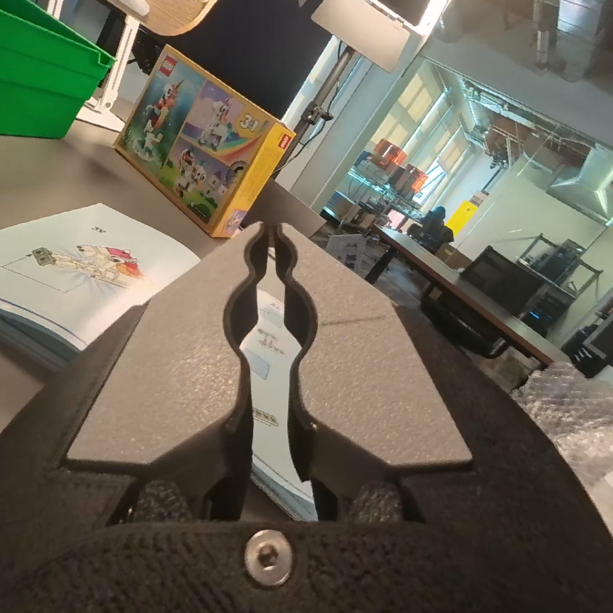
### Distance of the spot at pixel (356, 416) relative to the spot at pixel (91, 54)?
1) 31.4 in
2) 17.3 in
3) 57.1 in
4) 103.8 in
2

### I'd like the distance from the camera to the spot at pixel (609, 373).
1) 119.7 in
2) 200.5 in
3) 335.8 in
2

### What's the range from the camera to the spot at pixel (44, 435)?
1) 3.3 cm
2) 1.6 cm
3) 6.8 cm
3

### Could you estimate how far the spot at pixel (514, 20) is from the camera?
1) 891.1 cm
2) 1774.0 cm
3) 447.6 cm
3

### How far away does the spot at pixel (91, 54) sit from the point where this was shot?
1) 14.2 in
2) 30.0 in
1

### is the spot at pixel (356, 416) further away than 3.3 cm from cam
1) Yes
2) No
1

